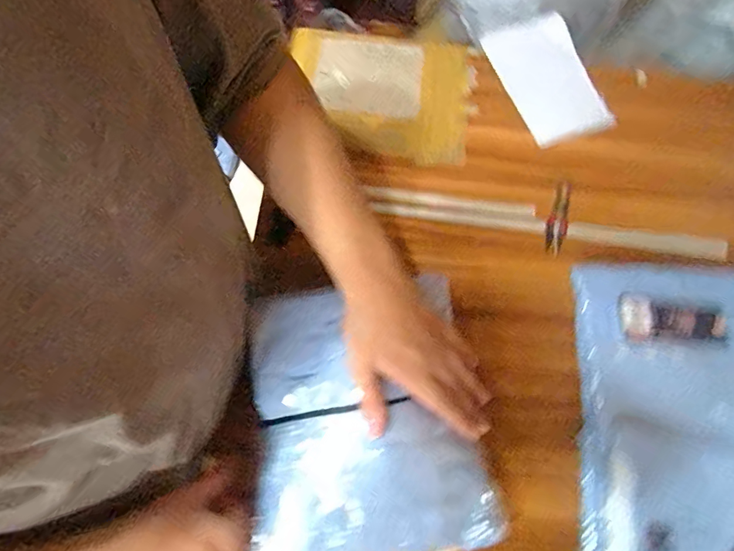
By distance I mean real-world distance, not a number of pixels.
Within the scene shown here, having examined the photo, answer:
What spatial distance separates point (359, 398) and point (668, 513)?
0.31 m

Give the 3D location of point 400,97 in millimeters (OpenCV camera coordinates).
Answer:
(49, -259, 638)

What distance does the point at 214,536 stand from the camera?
0.35m

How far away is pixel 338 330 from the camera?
421 millimetres

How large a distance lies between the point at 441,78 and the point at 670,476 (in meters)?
0.56

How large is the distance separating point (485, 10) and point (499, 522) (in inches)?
52.56

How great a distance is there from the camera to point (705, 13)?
116.9cm

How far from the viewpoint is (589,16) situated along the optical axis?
113.2 cm

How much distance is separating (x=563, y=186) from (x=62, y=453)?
1.996 feet

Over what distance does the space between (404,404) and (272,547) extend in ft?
0.55

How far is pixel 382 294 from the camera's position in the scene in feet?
1.28

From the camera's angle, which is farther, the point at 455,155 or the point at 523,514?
the point at 455,155

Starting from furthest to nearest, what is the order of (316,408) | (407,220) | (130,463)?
(407,220) → (316,408) → (130,463)

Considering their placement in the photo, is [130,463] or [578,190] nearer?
[130,463]

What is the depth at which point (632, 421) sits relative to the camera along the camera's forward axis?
0.46 metres

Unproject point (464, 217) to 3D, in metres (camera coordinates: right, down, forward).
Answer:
(0.130, -0.078, 0.583)

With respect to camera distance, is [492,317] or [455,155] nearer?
[492,317]

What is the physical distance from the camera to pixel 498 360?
1.753ft

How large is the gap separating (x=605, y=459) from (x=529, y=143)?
1.352 feet

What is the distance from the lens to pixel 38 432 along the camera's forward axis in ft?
0.72

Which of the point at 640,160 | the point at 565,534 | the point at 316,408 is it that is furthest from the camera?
the point at 640,160

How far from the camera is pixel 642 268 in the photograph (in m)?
0.52

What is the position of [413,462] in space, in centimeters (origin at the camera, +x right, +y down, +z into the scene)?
(4.2, 16.6, 39.1)
